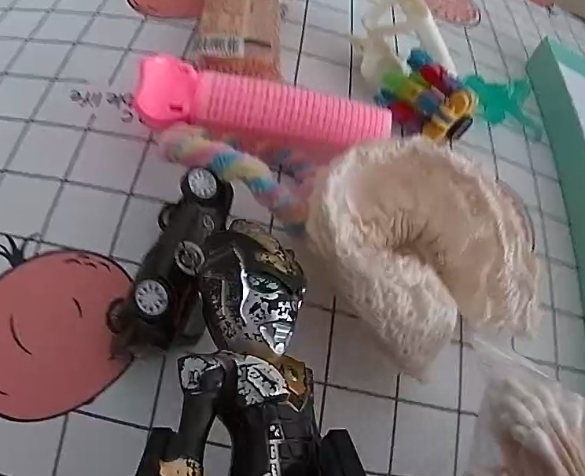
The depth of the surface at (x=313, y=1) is 314 millimetres.
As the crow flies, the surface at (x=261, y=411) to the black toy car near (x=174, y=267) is 67 millimetres.
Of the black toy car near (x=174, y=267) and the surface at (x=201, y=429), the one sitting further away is the black toy car near (x=174, y=267).
